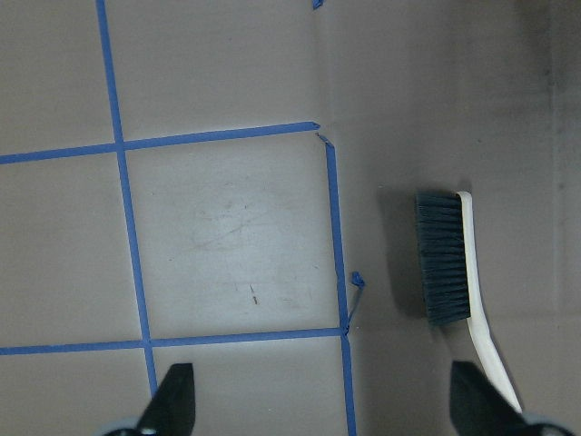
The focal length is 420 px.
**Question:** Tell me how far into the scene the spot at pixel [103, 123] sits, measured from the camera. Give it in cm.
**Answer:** 48.3 centimetres

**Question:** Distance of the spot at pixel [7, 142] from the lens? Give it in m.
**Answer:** 0.494 metres

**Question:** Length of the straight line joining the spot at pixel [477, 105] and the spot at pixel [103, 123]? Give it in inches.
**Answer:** 16.4 inches

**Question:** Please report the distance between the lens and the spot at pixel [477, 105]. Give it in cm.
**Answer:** 45.1 centimetres

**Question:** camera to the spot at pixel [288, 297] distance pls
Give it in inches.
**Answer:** 19.4 inches

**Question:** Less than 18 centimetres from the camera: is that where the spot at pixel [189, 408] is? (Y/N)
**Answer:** Y

